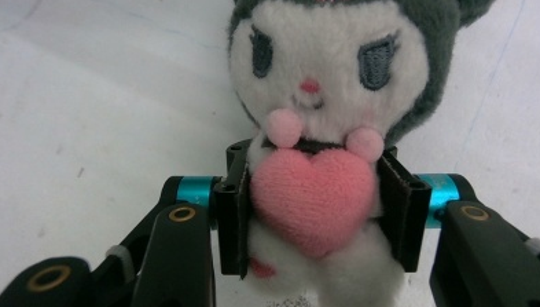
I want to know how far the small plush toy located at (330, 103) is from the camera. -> 7.5 cm.
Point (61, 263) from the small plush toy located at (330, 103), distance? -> The distance is about 6.6 cm.
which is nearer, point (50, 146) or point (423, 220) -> That's point (423, 220).
